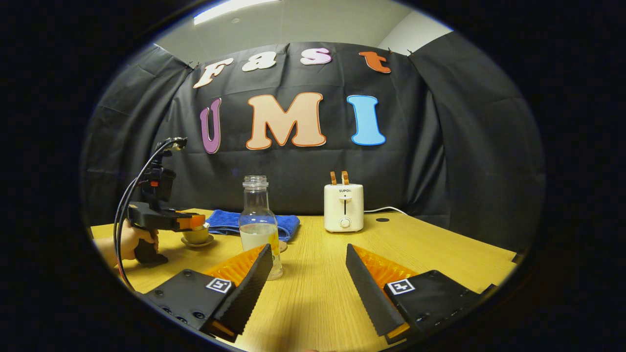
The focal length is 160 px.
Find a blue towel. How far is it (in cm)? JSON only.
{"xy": [225, 219], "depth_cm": 50.0}
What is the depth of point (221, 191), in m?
0.703
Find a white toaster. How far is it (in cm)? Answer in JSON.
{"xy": [342, 194], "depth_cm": 44.5}
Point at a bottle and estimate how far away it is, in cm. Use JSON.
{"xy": [257, 218], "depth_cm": 21.0}
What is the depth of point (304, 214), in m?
0.713
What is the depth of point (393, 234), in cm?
39.7
